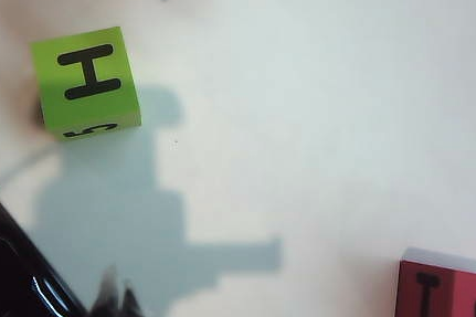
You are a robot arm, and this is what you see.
Question: Were the red block located at column 453, row 313 and the green block located at column 85, row 78 swapped, would the camera then see the red block located at column 453, row 313 to the right or left of the green block located at column 85, row 78?
Answer: Left.

Question: Panning a tight window horizontally from the green block located at column 85, row 78 toward the red block located at column 453, row 313: is that a pan to the left or right?
Answer: Right.

